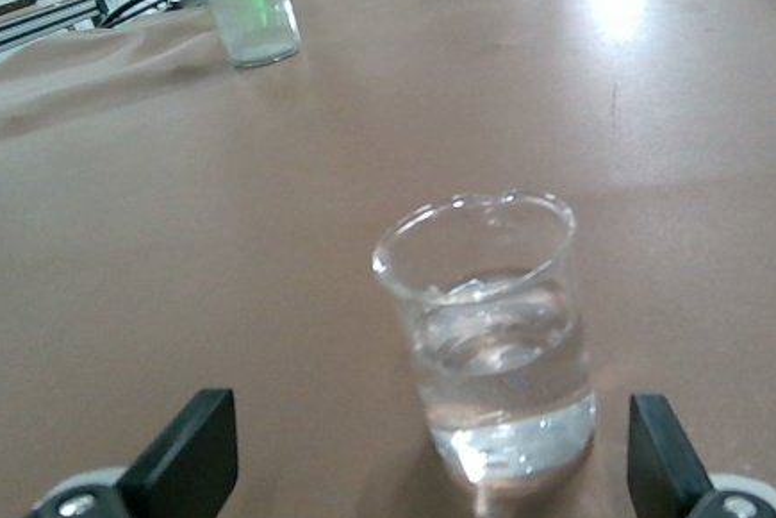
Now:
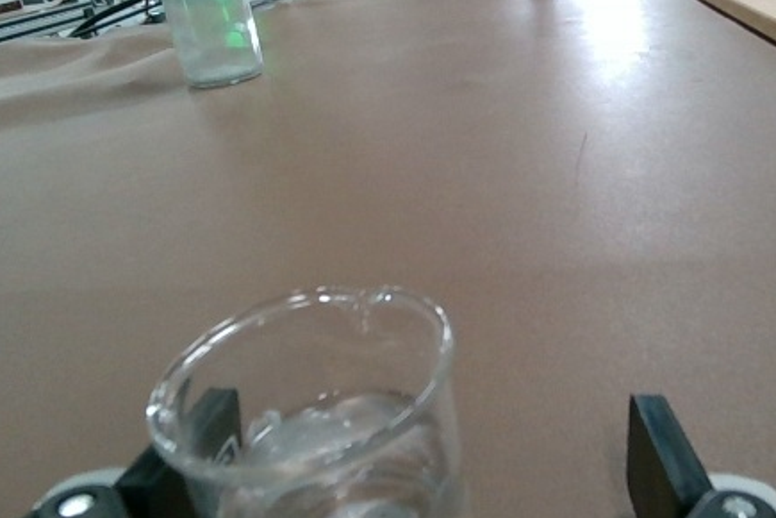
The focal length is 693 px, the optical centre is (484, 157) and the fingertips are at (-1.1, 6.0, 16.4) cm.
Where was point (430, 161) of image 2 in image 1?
[478, 116]
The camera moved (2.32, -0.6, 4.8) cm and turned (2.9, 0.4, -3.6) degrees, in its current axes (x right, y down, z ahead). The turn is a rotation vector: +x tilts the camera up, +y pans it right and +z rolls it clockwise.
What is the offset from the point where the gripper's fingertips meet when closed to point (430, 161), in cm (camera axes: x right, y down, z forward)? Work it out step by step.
Match in image 1: (478, 116)
Lens distortion: small
With the camera's turn undone = (478, 116) rotated by (-2.9, -0.4, 3.6) degrees = (475, 151)
Disparity in x = 475 - 430 = 45 px
Pixels from centre = 475 - 484 = -9 px
Depth = (focal length * move right - pixels from centre * move ahead) / disparity = (693 * 2.32 - (-9) * 4.8) / 45 = (1607.76 - (-43.2)) / 45 = 1650.96 / 45 = 36.7 cm
Right of the camera = (x - centre x) * depth / focal length = (430 - 484) * 36.7 / 693 = -2.9 cm
Down from the camera = (y - centre y) * depth / focal length = (161 - 157) * 36.7 / 693 = 0.2 cm
From the fingertips = (right, down, depth) - fingertips = (-2.9, 0.2, 36.7) - (-1.1, 6.0, 16.4) = (-1.8, -5.8, 20.3) cm
Between the fingers? no
